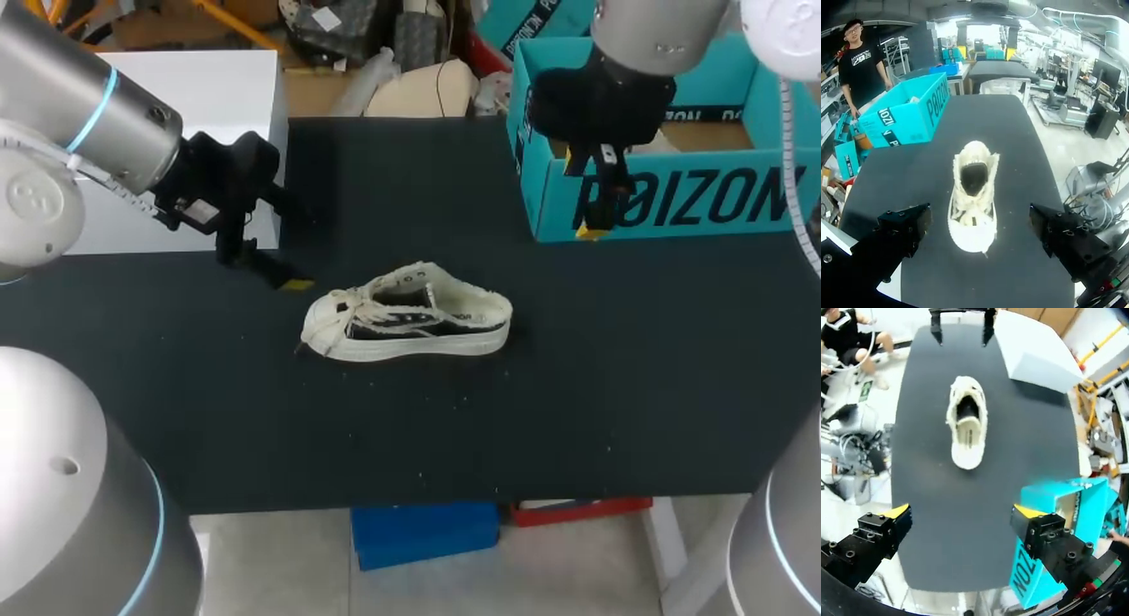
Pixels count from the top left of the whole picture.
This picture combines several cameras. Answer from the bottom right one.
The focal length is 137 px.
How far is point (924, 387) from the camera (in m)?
0.378
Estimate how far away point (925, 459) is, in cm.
35.9
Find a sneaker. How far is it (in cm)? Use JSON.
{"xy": [966, 424], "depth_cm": 31.6}
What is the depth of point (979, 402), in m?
0.292
